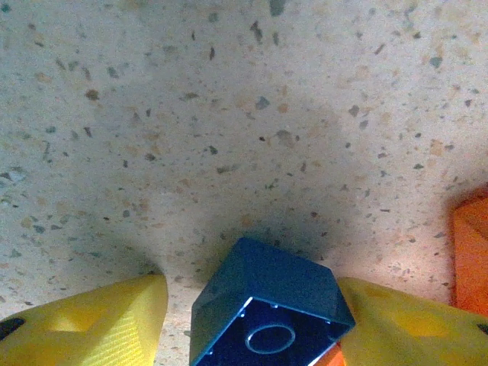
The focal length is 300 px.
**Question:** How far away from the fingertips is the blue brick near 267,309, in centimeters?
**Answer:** 1.6 cm

